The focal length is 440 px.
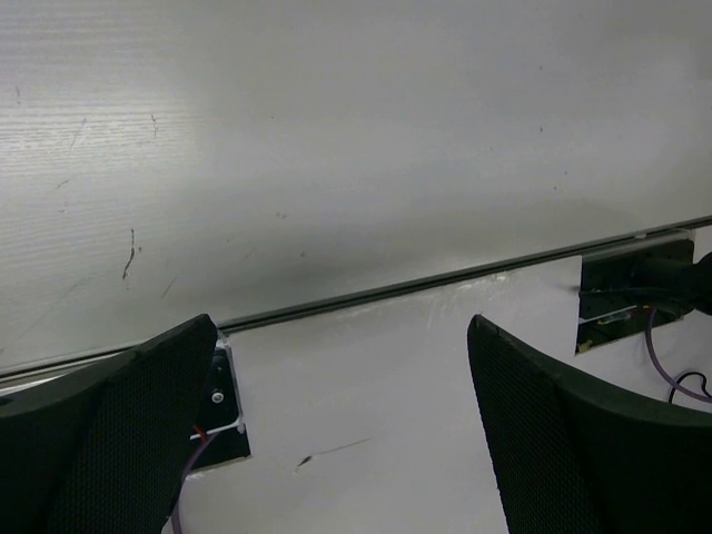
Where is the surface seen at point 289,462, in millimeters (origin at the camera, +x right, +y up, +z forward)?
(-65, -189, 429)

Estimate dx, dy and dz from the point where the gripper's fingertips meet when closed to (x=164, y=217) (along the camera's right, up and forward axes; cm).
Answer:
(-14.5, 5.9, 19.2)

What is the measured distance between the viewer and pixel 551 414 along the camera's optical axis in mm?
83

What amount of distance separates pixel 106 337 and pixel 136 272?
58mm

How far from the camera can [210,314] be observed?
372 millimetres

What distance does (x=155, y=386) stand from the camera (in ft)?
0.339

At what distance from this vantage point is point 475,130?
0.428m

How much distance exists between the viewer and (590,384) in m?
0.088

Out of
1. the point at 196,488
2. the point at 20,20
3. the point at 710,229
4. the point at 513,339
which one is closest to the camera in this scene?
the point at 513,339

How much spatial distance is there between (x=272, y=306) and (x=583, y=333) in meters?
0.393

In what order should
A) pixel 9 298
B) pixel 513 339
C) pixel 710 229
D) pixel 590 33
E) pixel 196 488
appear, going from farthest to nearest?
pixel 710 229
pixel 590 33
pixel 196 488
pixel 9 298
pixel 513 339

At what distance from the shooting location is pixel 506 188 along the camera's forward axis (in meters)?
0.456

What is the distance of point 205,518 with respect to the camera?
40.9 cm

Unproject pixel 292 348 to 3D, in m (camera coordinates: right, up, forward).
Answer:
(-0.059, -0.071, 0.401)

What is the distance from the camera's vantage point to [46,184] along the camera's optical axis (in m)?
0.308

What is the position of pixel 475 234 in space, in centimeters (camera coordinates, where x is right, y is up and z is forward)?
(12.4, 3.8, 45.4)

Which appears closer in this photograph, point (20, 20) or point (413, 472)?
point (20, 20)

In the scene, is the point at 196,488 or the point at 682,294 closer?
the point at 196,488

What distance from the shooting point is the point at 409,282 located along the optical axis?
44.1cm

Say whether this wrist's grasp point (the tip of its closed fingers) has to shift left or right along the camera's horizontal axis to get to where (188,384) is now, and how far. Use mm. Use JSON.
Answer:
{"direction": "left", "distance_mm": 42}

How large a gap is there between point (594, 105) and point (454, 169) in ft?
0.630

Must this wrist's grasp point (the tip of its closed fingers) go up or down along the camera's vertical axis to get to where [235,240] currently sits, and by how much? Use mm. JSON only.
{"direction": "up", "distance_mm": 42}

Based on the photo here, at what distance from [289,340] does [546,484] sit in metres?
0.328

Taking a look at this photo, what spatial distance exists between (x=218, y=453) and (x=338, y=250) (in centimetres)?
21.5

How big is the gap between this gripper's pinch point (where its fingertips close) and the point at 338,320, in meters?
0.264

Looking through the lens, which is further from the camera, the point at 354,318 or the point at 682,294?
the point at 682,294

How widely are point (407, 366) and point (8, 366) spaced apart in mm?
342
